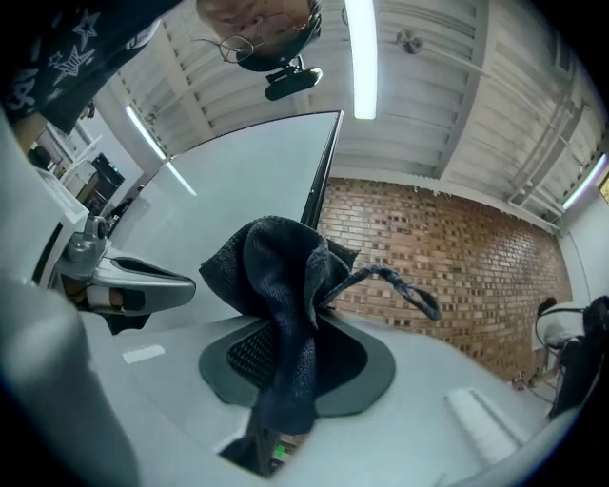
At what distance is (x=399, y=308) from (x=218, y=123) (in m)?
2.634

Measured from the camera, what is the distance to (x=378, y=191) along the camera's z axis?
3.882 feet

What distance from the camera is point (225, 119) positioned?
4.366 feet

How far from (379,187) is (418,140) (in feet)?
2.322

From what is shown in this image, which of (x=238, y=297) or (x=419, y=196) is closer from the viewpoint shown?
(x=238, y=297)

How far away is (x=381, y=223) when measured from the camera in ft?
3.389

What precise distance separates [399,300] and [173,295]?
103.8 centimetres

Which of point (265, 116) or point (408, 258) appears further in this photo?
point (265, 116)

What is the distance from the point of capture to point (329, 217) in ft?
3.752

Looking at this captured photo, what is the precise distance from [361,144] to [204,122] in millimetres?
1940

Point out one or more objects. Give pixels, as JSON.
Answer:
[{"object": "brick wall", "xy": [447, 257]}, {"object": "cloth", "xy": [280, 285]}]

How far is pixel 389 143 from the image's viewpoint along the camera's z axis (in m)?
1.165

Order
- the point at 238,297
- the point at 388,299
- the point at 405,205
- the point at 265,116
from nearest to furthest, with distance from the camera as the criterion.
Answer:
the point at 238,297
the point at 388,299
the point at 405,205
the point at 265,116

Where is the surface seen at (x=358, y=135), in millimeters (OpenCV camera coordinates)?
(580, -1079, 1207)

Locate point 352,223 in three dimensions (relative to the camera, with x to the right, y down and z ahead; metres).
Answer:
(0.402, -0.147, 1.081)

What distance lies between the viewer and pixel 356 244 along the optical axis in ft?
3.252

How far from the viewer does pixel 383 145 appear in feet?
3.957

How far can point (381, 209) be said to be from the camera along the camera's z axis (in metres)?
1.088
